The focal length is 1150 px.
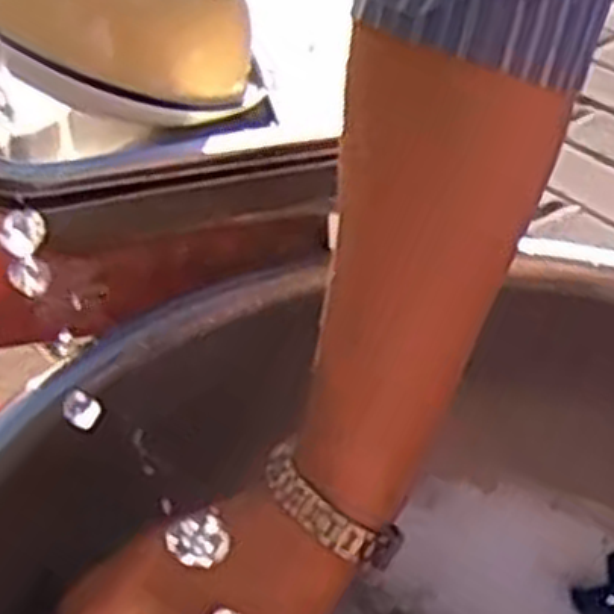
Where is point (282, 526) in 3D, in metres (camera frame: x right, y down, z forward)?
(-0.009, 0.076, 0.413)

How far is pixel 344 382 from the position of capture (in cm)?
40.7

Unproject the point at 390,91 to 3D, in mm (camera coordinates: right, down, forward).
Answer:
(28, -73, 385)

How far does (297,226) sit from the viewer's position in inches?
20.80

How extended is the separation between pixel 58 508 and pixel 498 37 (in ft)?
0.804

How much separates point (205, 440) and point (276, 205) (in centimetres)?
11.0

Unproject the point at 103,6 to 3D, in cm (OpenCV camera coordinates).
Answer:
(-9.4, -14.0, 51.9)

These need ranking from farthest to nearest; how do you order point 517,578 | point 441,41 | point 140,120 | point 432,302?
point 140,120, point 517,578, point 432,302, point 441,41

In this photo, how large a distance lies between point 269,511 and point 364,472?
4.1cm

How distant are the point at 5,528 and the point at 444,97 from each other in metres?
0.228

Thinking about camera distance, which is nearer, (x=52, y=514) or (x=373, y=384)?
(x=373, y=384)

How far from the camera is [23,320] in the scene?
0.543 meters

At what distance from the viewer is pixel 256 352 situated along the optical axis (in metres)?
0.489

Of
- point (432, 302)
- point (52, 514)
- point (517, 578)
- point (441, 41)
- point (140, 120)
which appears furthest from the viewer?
point (140, 120)

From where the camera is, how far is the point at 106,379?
48.0cm

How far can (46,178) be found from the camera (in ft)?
1.514

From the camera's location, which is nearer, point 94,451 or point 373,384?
point 373,384

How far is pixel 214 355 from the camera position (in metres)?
0.489

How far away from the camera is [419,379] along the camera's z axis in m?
0.405

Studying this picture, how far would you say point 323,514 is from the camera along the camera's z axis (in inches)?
15.99

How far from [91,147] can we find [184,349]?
0.124 metres

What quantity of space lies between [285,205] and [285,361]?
0.073 metres

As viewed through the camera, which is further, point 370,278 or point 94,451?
point 94,451
